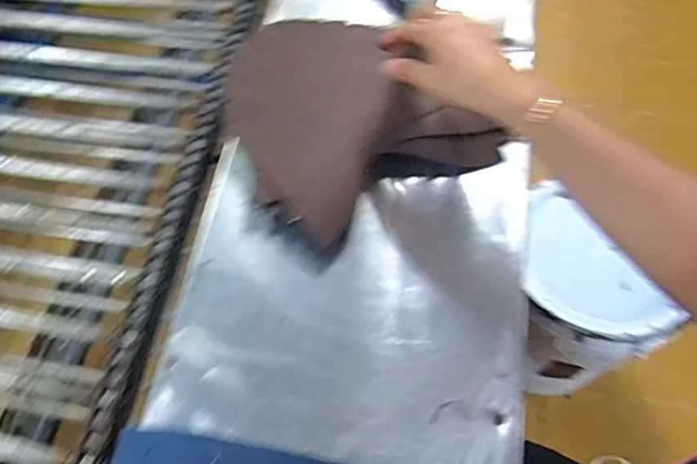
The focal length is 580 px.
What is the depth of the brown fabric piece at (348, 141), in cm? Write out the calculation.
Opposite edges: (294, 242), (497, 124)
Actual size ≈ 23.9 cm
Apparent size = sqrt((497 - 294)^2 + (242 - 124)^2) = 235 px
Distance from the camera = focal length * actual size / apparent size = 580 * 23.9 / 235 = 59.0 cm
